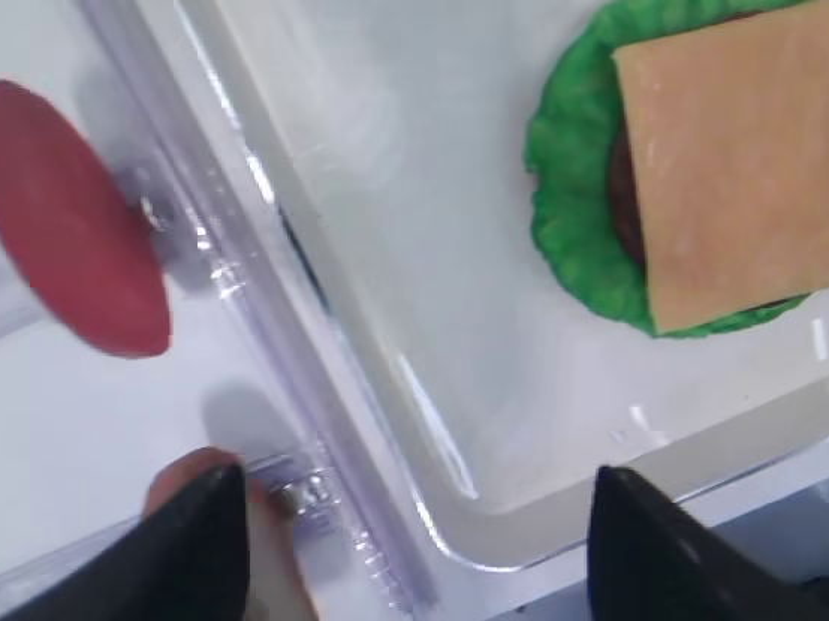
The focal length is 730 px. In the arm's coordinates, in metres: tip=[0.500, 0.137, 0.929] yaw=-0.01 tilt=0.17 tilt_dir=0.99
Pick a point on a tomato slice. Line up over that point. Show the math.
Tomato slice: at (66, 217)
Where the gripper would land: (375, 311)
Offset right in the picture ≈ -0.078 m
Offset up in the picture ≈ 0.040 m
Picture right, in the arm's axes = (cos(yaw), sin(yaw)) = (cos(-0.01), sin(-0.01)) = (1.000, -0.010)
Picture up, in the arm's axes = (-sin(yaw), cos(yaw)) = (0.010, 1.000)
Move = offset right · picture right + offset up · picture up = -0.078 · (1.000, -0.010) + 0.040 · (0.010, 1.000) = (-0.078, 0.041) m
Goal = tip + move = (0.500, 0.137) + (-0.078, 0.041) = (0.422, 0.178) m
Distance to move = √((-0.078)² + 0.041²) = 0.088 m
Lined up before moving (within 0.02 m)? 0.088 ≥ 0.02, so no
